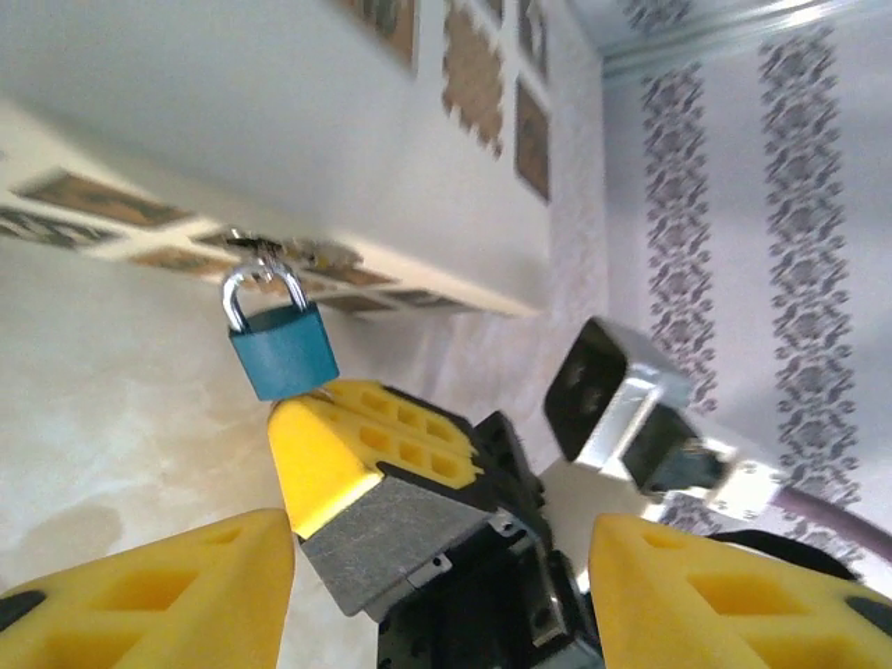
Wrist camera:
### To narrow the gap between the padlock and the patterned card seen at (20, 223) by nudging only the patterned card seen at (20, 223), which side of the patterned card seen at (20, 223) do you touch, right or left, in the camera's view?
left

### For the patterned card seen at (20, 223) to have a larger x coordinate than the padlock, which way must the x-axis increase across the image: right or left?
left

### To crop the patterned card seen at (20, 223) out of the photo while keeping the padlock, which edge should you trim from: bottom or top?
top

